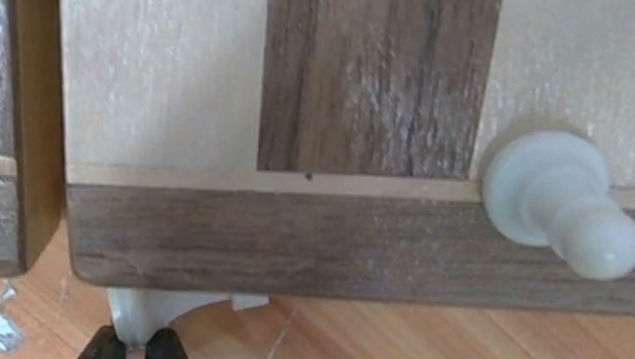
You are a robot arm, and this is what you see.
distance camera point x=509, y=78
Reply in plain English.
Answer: The depth is 4.2 inches.
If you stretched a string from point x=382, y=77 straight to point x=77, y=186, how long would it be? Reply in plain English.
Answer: The distance is about 1.8 inches.
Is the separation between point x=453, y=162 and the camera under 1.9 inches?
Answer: No
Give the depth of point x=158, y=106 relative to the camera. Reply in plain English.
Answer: Approximately 4.1 inches.
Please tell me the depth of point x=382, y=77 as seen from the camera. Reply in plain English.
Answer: About 4.1 inches from the camera.
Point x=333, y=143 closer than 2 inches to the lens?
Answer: No
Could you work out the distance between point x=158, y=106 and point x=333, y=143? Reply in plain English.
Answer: My estimate is 1.0 inches.
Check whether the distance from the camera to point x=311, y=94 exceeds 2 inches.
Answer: Yes
